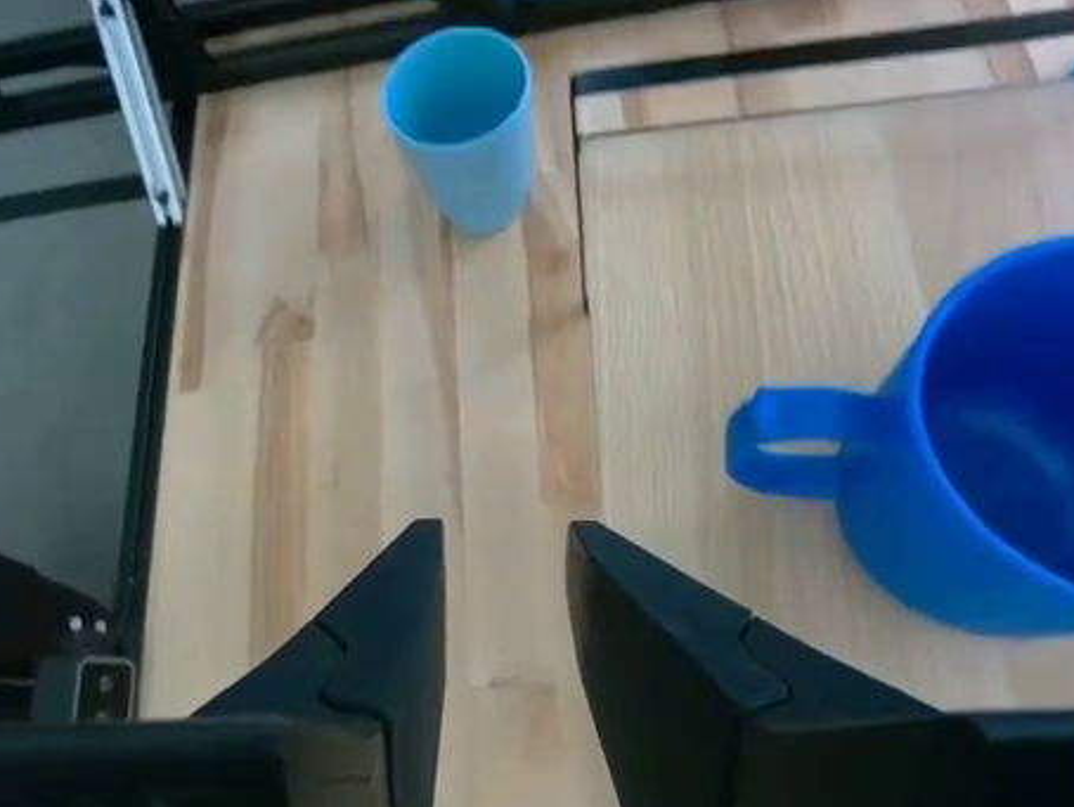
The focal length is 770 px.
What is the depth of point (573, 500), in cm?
41.7
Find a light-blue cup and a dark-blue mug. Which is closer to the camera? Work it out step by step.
Light-blue cup: at (457, 95), depth ≈ 42.8 cm
Dark-blue mug: at (1013, 479), depth ≈ 23.4 cm
Compare the depths: 23.4 < 42.8
Closer: dark-blue mug
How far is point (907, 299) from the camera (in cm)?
27.1
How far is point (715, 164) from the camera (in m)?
0.302
